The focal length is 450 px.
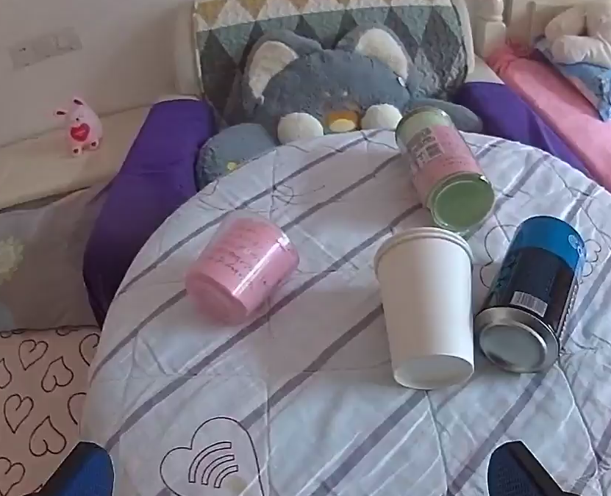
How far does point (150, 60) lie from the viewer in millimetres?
1212

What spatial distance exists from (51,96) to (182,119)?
0.632 meters

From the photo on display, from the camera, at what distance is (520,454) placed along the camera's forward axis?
90mm

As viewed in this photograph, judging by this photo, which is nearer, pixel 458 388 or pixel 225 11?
pixel 458 388

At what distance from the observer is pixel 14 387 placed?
2.629ft

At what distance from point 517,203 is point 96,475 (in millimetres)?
438

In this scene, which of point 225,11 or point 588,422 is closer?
point 588,422

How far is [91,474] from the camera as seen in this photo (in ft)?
0.290

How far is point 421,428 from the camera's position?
0.866 feet

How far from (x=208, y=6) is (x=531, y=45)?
908 millimetres

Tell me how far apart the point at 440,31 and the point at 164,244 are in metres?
0.926

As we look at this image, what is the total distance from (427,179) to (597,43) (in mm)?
981

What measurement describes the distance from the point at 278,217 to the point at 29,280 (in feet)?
2.485

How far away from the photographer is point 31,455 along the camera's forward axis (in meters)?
0.685

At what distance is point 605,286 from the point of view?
1.097ft

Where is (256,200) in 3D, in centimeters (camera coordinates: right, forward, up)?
(-4.9, 45.7, 4.8)

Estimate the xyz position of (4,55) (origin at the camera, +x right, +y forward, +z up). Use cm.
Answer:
(-93.8, 111.8, 65.6)

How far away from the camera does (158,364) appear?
31.4 centimetres

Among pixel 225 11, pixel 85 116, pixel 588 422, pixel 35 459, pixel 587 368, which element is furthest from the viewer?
pixel 85 116

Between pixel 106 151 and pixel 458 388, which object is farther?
pixel 106 151

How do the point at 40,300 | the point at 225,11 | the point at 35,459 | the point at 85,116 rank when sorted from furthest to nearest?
the point at 85,116, the point at 225,11, the point at 40,300, the point at 35,459

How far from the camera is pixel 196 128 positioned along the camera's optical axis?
965 mm

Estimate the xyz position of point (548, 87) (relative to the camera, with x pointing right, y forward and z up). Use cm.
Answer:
(61.8, 100.2, 43.7)
